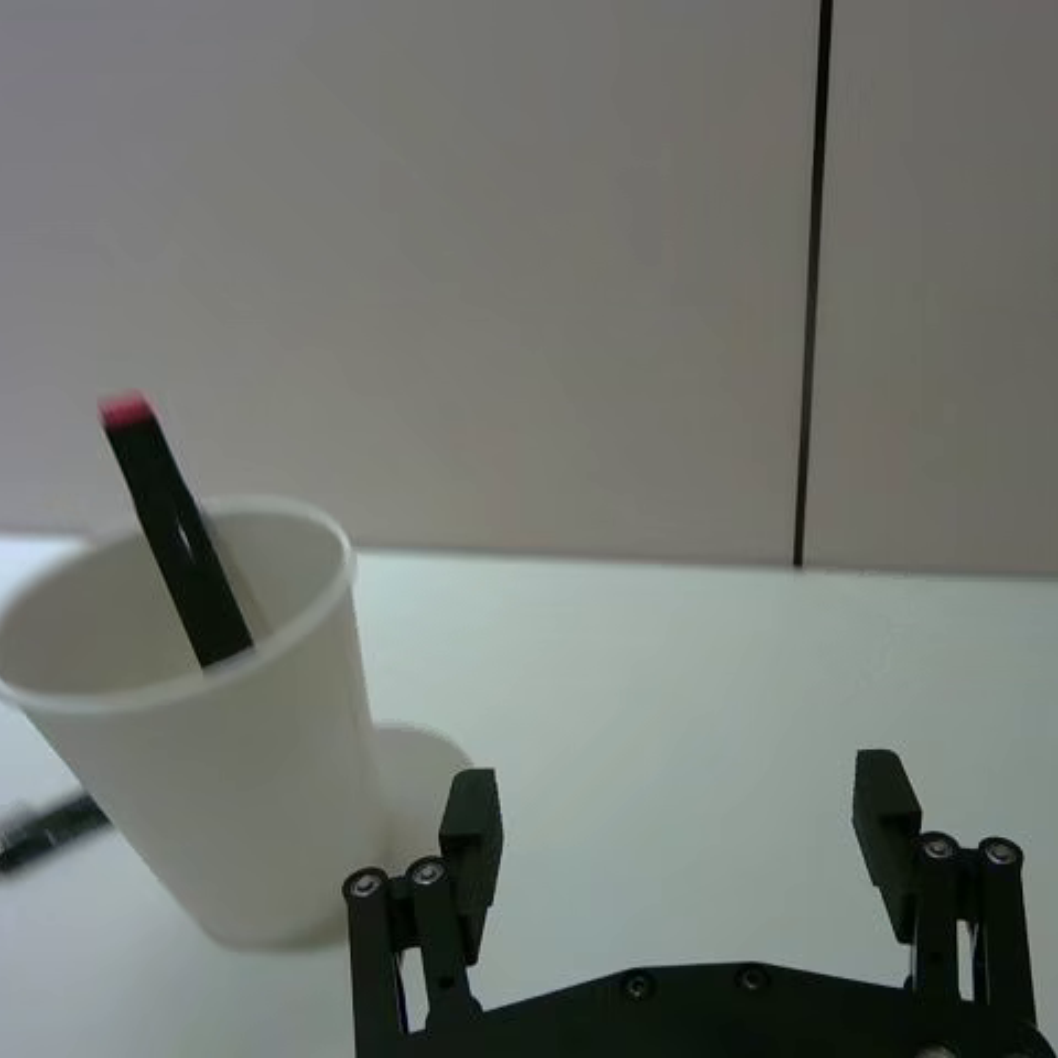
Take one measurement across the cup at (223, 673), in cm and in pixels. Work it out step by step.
Real size: about 13.3 cm
Endpoints: (106, 540), (381, 853)
Apparent size = sqrt((381 - 106)^2 + (853 - 540)^2) = 417 px
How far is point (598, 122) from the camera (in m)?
0.323
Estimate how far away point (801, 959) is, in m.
0.275
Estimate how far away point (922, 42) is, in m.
0.295
